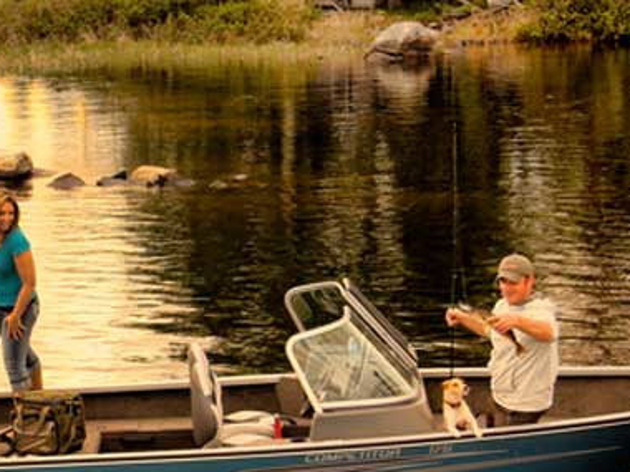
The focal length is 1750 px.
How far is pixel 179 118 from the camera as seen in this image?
48194mm

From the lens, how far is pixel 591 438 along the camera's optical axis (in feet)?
50.0

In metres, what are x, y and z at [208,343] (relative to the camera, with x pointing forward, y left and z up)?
(23.16, 1.42, -1.43)

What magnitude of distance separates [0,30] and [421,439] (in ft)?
191

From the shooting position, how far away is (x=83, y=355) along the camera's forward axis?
22.5 meters

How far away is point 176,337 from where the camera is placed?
23526 millimetres

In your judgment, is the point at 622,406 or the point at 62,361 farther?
the point at 62,361

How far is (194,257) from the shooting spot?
2929cm

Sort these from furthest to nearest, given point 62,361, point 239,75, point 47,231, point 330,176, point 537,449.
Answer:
1. point 239,75
2. point 330,176
3. point 47,231
4. point 62,361
5. point 537,449

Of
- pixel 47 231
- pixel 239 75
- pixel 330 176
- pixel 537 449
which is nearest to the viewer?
pixel 537 449

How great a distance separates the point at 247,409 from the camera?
1709 cm

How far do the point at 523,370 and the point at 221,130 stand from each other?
30.9 meters

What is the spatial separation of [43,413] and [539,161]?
80.5 feet

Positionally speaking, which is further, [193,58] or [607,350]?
[193,58]

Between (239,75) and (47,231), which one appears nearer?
(47,231)

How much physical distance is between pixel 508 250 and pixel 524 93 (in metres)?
23.6

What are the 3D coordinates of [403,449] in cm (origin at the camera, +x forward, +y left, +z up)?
(1493, -75, -182)

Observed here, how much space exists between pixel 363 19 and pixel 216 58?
34.1 feet

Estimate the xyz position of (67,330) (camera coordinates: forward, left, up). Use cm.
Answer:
(2394, 340, -130)

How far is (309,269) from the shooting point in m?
28.0

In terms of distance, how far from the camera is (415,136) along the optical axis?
143ft

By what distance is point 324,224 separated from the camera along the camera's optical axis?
105ft

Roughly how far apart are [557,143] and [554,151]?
143 centimetres
